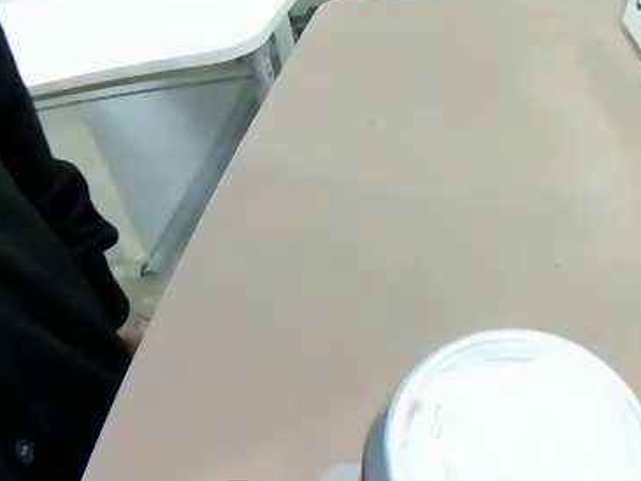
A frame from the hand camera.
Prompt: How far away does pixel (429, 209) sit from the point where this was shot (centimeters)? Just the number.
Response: 35.3

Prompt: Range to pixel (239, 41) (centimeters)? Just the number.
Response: 67.3

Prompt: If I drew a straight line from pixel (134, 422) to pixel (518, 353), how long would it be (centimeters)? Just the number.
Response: 21.5

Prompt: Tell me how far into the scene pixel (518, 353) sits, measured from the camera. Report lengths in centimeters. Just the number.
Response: 10.7

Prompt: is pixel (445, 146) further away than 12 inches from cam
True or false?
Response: True

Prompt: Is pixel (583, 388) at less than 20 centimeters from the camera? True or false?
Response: True

